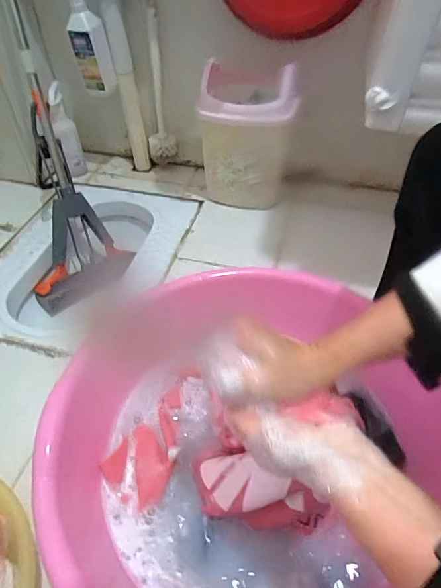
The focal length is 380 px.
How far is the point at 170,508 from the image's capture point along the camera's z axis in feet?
1.54

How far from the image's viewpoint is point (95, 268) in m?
0.98

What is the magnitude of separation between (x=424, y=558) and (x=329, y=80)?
87.4 cm

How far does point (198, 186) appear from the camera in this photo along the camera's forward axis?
110.7 cm

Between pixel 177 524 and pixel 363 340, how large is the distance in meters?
0.33

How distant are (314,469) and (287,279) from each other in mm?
375

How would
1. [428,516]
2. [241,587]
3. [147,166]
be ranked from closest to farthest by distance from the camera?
[428,516], [241,587], [147,166]

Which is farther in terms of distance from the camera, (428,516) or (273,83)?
(273,83)

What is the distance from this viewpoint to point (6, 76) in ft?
2.69

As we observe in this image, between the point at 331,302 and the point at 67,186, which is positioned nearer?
the point at 331,302

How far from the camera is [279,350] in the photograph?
331 millimetres

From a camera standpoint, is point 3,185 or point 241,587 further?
point 3,185

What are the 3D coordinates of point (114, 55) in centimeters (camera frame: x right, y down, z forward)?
(-25.6, -57.5, 92.2)

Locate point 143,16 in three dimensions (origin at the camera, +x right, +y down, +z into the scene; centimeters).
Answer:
(-18.2, -65.4, 90.2)

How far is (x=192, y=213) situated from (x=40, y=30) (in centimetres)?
62.6

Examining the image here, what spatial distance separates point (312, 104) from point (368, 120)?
1.126ft

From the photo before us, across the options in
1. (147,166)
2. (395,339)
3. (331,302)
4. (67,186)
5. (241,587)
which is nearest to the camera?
(395,339)

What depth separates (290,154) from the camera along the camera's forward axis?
37.46 inches

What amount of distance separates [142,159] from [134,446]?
90.1cm

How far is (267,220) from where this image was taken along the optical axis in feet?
3.55

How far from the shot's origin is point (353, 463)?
0.877 ft

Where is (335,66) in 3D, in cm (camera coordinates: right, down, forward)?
(24.7, -48.8, 82.1)

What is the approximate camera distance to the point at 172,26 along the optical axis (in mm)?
951
